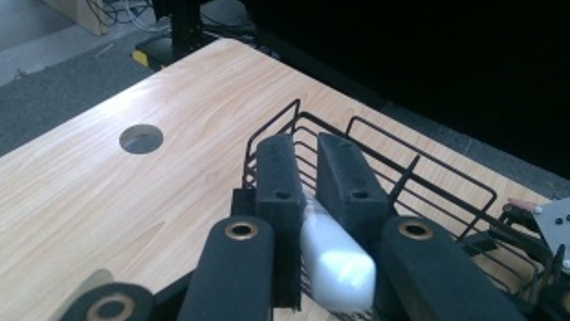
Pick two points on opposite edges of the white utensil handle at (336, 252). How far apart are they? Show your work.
Physical size ≈ 1.2 cm
Edges: (301, 252), (365, 252)
Apparent size = 365 − 301 = 64 px
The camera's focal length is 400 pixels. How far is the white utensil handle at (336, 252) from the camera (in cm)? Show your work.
Distance = focal length × physical size / apparent size = 400 × 1.2 / 64 = 7.5 cm
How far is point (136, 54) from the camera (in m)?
1.610
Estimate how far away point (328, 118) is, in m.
0.531
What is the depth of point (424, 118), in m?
1.481
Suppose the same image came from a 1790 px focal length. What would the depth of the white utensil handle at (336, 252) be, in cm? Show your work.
Distance = focal length × physical size / apparent size = 1790 × 1.2 / 64 = 33.6 cm
